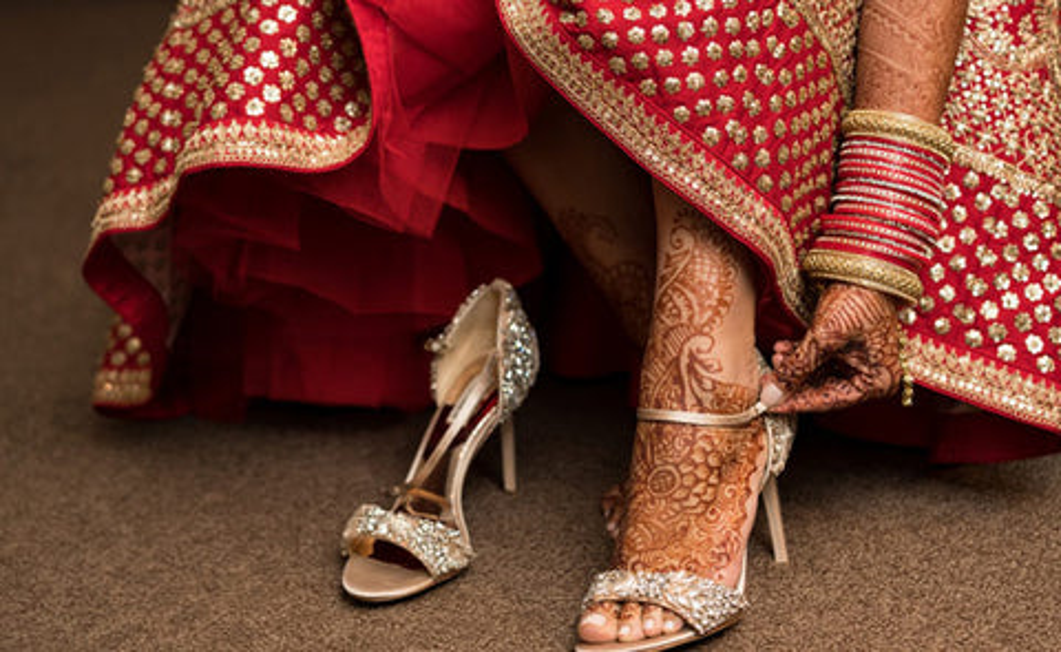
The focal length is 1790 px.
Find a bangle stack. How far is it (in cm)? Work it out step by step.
Location: (883, 204)
Endpoints: (865, 286), (905, 116)
Size in the image = √((905 − 865)² + (286 − 116)²) = 175 px
Real size ≈ 9.5 cm
Distance = focal length × real size / size in the image = 1790 × 9.5 / 175 = 97.2 cm
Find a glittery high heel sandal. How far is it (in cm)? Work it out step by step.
Location: (447, 451)
Endpoints: (381, 600), (516, 295)
Size in the image = √((516 − 381)² + (600 − 295)²) = 334 px
Real size ≈ 19.8 cm
Distance = focal length × real size / size in the image = 1790 × 19.8 / 334 = 106.1 cm
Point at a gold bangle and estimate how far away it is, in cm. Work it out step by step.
Location: (865, 272)
Endpoints: (803, 259), (922, 288)
Size in the image = √((922 − 803)² + (288 − 259)²) = 122 px
Real size ≈ 6.7 cm
Distance = focal length × real size / size in the image = 1790 × 6.7 / 122 = 98.3 cm
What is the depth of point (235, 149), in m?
1.009
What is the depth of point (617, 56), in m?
0.936
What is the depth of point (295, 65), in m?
1.030
